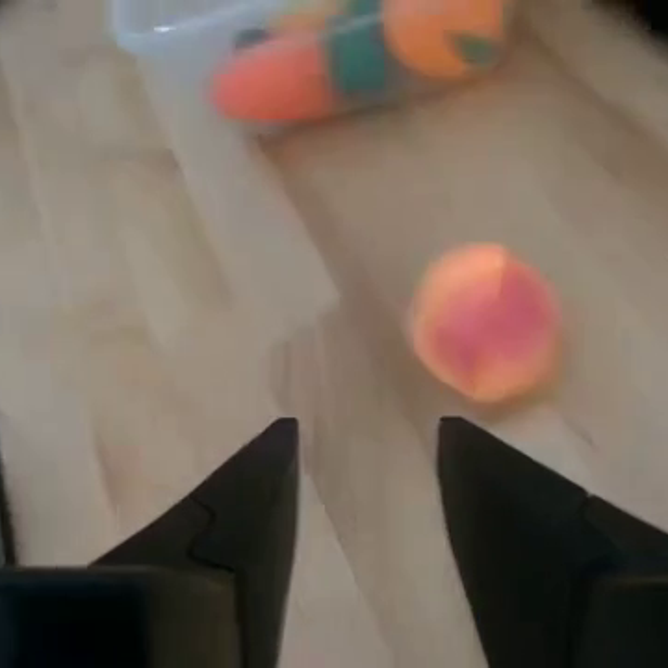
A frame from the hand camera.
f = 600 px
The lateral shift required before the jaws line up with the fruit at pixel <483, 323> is 4.0 cm to the right.
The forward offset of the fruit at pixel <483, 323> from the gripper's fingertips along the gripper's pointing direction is 8.6 cm.
